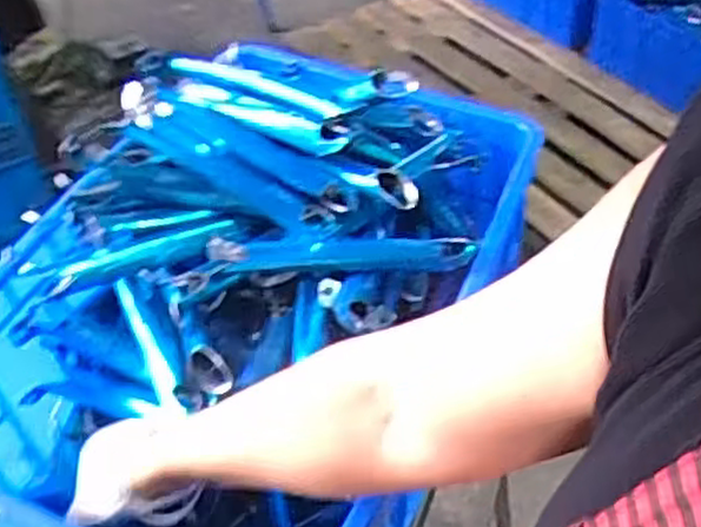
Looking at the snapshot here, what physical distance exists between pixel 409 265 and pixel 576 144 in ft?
4.25

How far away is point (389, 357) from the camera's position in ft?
1.33

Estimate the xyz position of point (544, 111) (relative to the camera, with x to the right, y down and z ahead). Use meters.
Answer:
(0.467, -0.365, 1.948)

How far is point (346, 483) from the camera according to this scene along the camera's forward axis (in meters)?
0.44

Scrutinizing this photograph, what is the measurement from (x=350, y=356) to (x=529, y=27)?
1.84 m

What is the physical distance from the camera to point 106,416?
0.67m

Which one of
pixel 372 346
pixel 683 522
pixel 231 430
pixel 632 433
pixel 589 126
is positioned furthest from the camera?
pixel 589 126

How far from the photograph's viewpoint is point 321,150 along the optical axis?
652mm

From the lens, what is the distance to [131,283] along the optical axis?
2.237 ft

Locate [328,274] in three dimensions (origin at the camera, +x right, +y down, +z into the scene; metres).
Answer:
(-0.017, 0.009, 0.662)

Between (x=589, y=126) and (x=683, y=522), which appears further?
(x=589, y=126)

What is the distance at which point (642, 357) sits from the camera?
0.24 meters

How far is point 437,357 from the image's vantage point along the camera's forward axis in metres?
0.38

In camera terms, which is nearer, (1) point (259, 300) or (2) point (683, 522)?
(2) point (683, 522)

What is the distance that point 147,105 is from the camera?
721 mm

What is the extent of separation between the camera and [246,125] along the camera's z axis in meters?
0.69

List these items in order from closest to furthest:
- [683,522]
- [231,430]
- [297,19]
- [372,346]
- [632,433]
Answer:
1. [683,522]
2. [632,433]
3. [372,346]
4. [231,430]
5. [297,19]

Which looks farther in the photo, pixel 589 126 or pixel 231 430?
pixel 589 126

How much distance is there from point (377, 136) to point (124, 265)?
9.47 inches

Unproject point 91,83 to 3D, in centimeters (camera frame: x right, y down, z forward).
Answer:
(-68.4, -47.8, 228.6)

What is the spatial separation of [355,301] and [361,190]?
0.09m

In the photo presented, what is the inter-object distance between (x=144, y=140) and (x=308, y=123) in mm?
140

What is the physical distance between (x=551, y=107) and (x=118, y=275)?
4.880 feet
